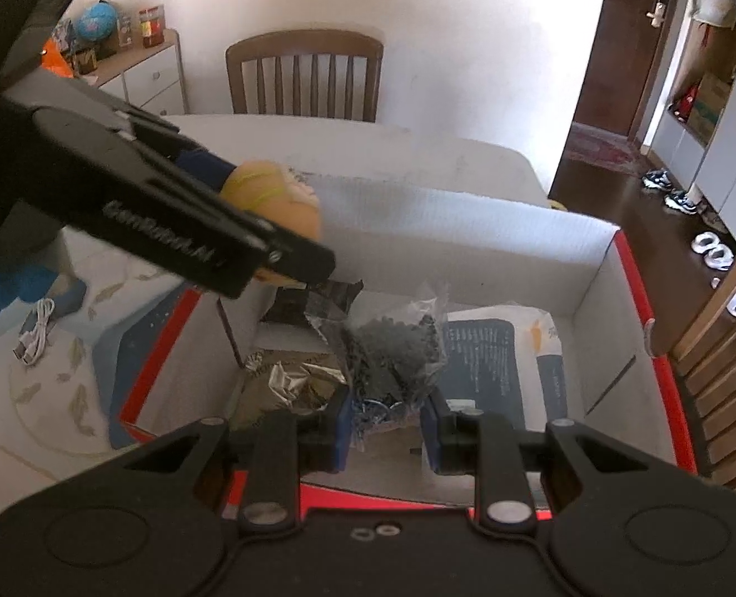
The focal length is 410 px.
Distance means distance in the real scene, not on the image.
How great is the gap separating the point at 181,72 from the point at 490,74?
981 millimetres

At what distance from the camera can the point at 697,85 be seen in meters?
1.659

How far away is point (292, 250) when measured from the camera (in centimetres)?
15.9

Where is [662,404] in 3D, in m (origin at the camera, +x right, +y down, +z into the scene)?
(0.159, 0.058, 0.179)

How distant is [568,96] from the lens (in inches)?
40.93

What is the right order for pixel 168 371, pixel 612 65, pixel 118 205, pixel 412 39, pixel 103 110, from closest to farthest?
pixel 118 205, pixel 103 110, pixel 168 371, pixel 412 39, pixel 612 65

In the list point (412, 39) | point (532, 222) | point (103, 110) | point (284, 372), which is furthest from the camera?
point (412, 39)

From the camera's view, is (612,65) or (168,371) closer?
(168,371)

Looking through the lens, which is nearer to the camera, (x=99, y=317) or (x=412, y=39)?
(x=99, y=317)

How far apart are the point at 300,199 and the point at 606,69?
2.926 meters

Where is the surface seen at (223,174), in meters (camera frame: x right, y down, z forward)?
(-0.077, -0.065, 0.205)

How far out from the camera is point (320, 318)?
0.135 meters

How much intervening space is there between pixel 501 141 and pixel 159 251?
1.286 metres

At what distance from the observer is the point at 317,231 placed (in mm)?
191

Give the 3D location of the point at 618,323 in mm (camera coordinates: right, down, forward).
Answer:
(173, 17, 251)

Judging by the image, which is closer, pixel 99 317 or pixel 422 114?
pixel 99 317

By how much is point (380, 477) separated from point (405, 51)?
45.20 inches

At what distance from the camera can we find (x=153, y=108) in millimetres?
1051

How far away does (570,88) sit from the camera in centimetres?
102.0

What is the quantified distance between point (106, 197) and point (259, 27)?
1.247 metres

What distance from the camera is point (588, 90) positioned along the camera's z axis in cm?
226.5

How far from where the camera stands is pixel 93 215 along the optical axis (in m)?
0.091

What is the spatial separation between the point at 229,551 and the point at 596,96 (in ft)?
10.090
